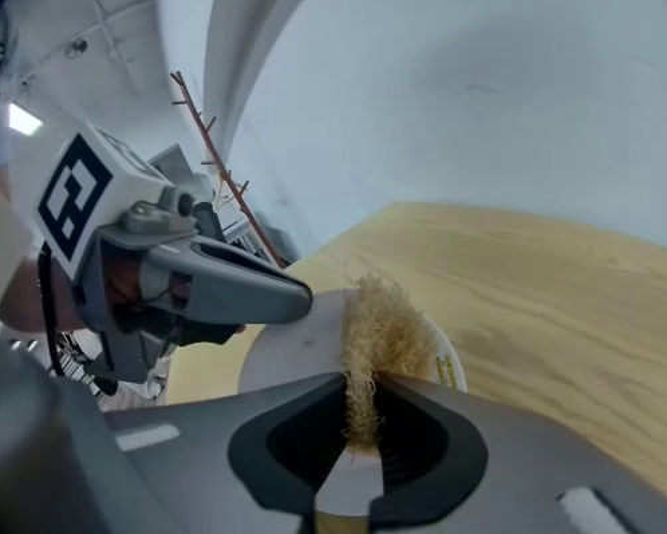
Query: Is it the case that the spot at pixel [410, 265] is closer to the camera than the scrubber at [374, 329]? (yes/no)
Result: No
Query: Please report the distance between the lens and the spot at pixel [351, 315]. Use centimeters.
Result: Approximately 11.1 cm.
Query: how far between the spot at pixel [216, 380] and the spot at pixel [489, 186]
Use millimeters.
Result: Just about 503 mm.
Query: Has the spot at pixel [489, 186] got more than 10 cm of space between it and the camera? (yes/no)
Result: Yes
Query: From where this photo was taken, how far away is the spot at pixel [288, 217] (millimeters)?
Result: Depth: 1282 mm.
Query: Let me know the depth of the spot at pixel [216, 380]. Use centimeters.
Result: Estimated at 22.7 cm.
